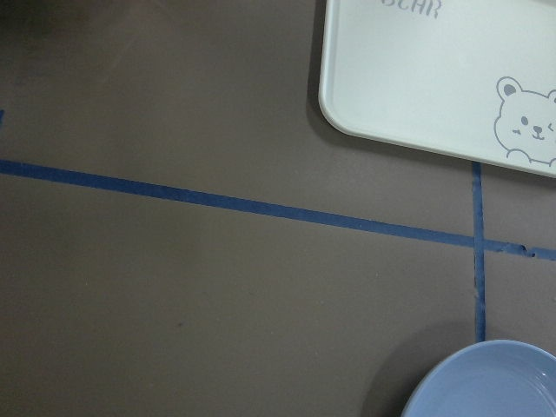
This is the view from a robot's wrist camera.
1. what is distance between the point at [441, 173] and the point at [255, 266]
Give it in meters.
0.192 m.
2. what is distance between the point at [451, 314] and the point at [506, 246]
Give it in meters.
0.088 m.
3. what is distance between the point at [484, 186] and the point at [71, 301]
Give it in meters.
0.358 m.
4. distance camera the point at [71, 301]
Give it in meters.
0.276 m.
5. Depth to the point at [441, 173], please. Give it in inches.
14.5 in.
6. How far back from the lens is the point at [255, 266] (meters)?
0.310 m.
